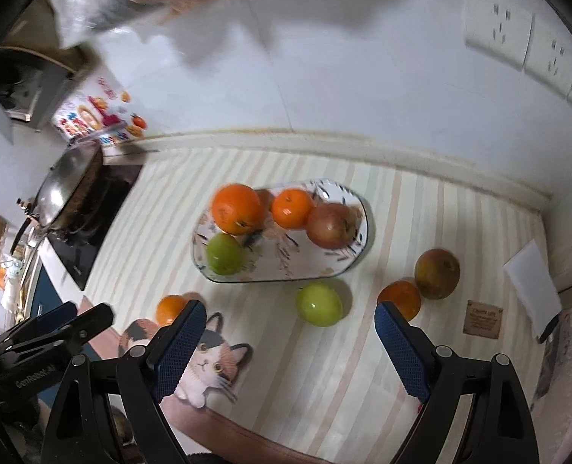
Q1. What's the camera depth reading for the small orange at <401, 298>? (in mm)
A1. 237 mm

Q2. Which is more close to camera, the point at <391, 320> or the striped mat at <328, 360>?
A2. The point at <391, 320>

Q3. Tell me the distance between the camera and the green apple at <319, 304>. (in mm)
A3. 263 mm

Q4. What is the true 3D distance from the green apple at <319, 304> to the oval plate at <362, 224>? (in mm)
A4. 129 mm

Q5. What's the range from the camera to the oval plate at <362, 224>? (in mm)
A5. 314 mm

